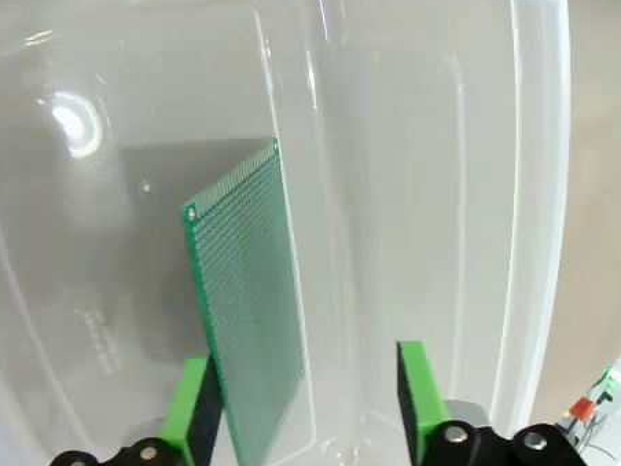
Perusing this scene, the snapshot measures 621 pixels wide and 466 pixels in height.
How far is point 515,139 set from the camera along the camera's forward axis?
14.9cm

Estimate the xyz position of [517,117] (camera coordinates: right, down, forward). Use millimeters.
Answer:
(66, -36, 146)

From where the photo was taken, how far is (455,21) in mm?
152

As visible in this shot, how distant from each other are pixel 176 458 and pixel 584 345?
19.39 inches

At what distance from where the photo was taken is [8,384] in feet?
0.550

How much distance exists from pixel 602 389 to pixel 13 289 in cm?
101.3

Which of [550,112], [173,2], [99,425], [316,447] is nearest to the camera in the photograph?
[550,112]

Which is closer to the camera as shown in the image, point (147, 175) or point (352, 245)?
point (147, 175)

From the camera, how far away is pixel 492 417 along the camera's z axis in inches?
7.78

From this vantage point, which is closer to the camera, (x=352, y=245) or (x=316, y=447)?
(x=352, y=245)

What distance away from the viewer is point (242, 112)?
0.189 meters

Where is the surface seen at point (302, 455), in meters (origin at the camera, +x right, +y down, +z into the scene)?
(-0.004, 0.130, 0.272)

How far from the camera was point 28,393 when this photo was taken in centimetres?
17.3

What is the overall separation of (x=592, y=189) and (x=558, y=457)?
0.345 m

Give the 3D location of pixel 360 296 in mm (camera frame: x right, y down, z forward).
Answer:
(26, 32, 251)

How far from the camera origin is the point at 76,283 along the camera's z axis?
17.4cm

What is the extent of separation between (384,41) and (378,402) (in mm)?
194

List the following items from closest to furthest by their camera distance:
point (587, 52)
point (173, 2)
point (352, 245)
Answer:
point (173, 2)
point (352, 245)
point (587, 52)

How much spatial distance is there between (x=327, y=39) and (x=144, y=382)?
167 millimetres

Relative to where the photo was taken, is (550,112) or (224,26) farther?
(224,26)

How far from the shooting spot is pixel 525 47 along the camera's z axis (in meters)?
0.134

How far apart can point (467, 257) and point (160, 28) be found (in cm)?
14.3

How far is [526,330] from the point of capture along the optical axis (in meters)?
0.170
